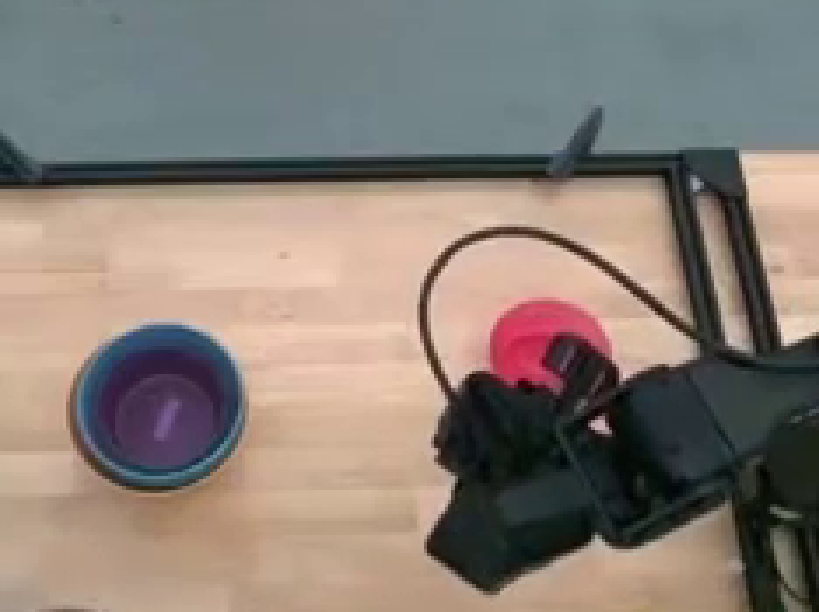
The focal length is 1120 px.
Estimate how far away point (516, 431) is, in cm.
72.2
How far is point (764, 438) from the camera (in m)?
0.596
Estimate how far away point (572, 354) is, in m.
0.764
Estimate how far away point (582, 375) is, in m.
0.767
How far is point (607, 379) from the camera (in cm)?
77.5
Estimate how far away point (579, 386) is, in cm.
76.7
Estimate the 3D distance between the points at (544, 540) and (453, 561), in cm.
12.1
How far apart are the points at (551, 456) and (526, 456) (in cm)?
1.9
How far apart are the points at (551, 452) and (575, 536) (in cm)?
8.1
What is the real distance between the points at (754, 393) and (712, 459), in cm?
5.1
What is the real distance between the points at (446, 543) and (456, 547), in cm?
0.7
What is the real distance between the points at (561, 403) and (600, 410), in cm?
13.3
